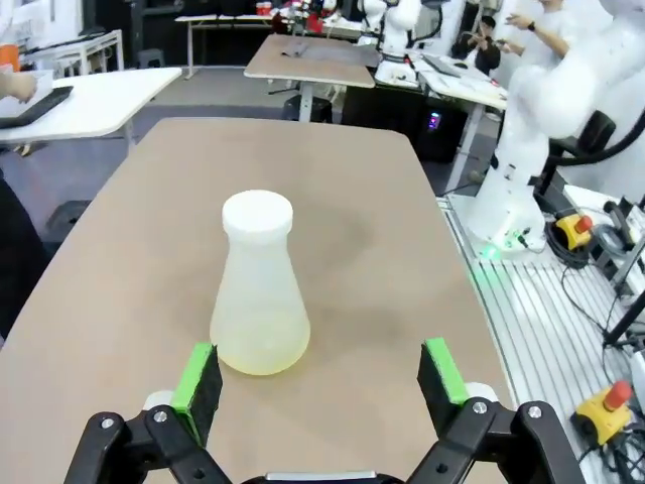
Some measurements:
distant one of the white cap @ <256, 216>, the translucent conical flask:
translucent conical flask
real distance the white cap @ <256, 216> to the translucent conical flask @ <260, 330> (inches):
4.1
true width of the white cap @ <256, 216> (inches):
2.0
